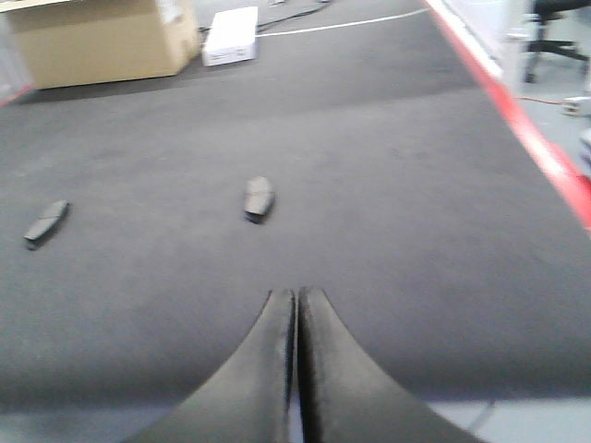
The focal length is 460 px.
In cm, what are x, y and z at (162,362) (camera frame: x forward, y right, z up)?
(42.1, -12.0, -14.3)

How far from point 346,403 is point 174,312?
431mm

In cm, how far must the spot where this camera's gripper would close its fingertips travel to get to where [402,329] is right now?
35.5

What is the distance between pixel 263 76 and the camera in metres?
1.19

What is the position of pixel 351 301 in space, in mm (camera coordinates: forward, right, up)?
(484, 60, -101)

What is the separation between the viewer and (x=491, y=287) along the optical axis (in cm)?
47.4

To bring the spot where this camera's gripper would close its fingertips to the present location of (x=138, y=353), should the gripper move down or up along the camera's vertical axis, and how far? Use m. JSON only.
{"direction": "down", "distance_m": 0.109}

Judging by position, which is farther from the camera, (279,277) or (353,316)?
(279,277)

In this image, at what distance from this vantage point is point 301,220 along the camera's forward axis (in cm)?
61.4

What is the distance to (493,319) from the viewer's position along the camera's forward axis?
1.453ft

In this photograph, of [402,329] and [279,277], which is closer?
[402,329]

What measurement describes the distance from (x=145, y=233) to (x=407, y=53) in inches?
32.77

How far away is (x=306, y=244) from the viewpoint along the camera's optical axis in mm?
570

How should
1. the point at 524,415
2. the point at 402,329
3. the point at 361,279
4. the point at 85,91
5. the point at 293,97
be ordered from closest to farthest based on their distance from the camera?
the point at 524,415, the point at 402,329, the point at 361,279, the point at 293,97, the point at 85,91

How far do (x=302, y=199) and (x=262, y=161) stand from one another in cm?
15.2

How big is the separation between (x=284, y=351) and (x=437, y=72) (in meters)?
1.03

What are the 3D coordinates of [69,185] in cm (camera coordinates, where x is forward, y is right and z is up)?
(81.2, -39.6, 3.6)

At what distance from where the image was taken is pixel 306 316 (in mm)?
99

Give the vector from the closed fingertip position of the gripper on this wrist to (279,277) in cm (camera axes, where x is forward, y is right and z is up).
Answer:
(40.8, -1.8, -5.2)

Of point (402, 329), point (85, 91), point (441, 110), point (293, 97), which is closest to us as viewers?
point (402, 329)

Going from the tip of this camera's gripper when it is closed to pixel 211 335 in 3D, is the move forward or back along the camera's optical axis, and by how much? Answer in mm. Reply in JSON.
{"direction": "forward", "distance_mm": 316}

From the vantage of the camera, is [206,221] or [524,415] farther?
[206,221]

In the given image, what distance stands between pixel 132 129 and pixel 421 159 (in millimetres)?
634

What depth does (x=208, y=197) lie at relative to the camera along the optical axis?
27.83 inches

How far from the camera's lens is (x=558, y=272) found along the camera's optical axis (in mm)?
479

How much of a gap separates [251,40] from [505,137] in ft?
2.84

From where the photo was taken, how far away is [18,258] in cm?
64.1
